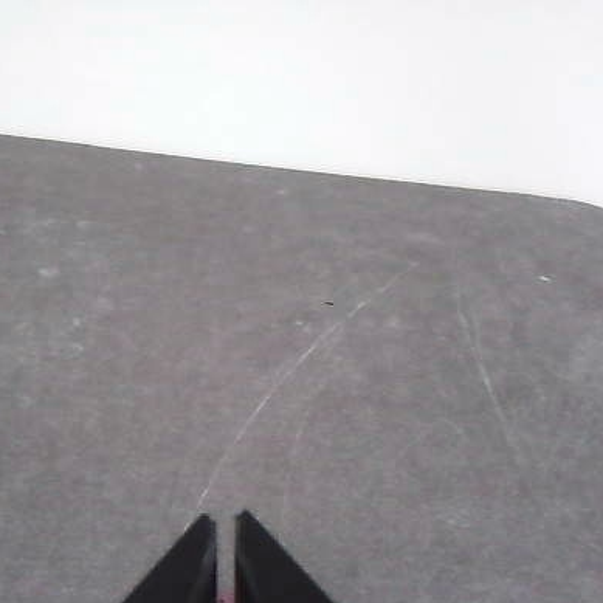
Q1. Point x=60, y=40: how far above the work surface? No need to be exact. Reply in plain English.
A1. Measured up from the work surface, point x=60, y=40 is at 9 centimetres.

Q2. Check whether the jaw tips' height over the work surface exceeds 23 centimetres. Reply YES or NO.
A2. NO

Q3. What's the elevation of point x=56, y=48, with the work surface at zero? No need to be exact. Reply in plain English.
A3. Point x=56, y=48 is 8 centimetres above the work surface.

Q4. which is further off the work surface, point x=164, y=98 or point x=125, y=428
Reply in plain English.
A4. The one that's higher is point x=164, y=98.

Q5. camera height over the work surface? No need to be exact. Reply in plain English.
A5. The lens's height over the work surface is 21 centimetres.

